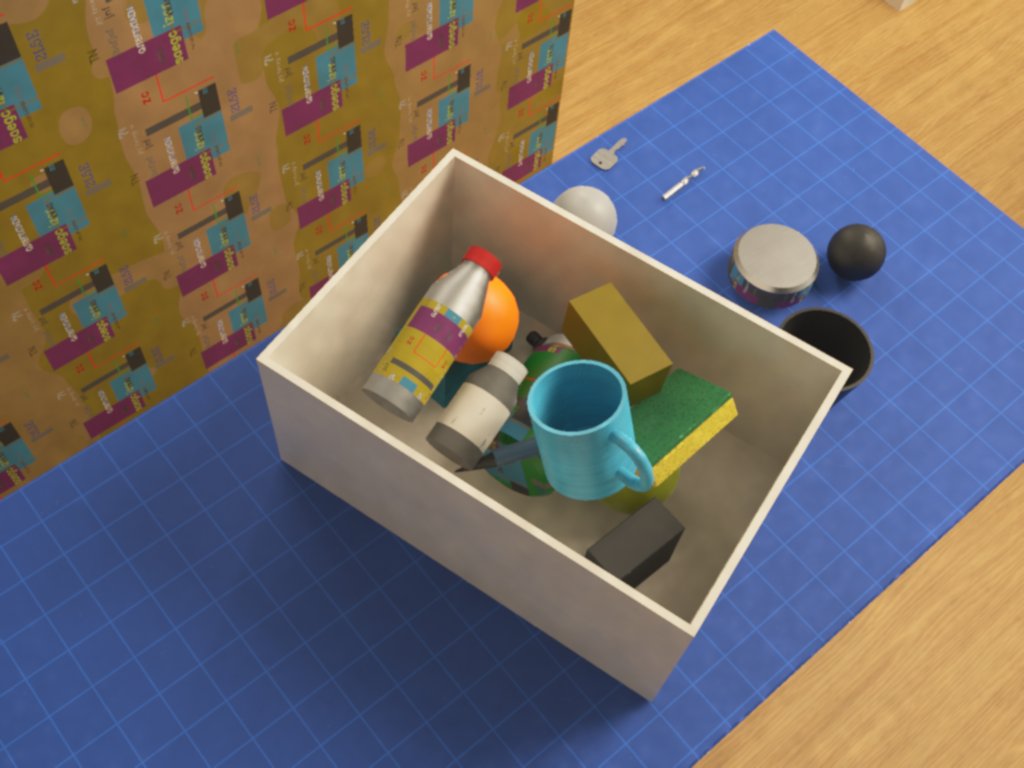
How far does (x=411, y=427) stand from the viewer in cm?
103.1

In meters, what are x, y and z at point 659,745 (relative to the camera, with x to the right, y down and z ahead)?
(0.117, 0.287, 0.905)

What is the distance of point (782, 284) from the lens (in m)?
1.098

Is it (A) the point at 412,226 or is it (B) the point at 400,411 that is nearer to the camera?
(B) the point at 400,411

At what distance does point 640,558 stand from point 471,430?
16.9cm

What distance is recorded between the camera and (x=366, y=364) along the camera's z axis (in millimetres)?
1053

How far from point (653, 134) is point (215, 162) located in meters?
0.522

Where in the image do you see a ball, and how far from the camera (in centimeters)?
(856, 252), 110.4 centimeters

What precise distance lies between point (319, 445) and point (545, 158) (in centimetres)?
107.5

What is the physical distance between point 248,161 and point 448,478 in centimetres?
72.4

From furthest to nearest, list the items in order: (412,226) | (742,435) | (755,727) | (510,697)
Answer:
(755,727)
(742,435)
(412,226)
(510,697)

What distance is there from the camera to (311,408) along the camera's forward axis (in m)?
0.873

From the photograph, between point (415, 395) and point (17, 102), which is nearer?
point (415, 395)

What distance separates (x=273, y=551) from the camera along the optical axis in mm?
966

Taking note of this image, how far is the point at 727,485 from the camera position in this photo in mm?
1021

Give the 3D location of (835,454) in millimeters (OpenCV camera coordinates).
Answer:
(297, 65, 1048)

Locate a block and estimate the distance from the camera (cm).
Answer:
[616,341], 90.4 cm

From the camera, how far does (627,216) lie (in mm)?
1172

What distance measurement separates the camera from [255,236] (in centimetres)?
151.6
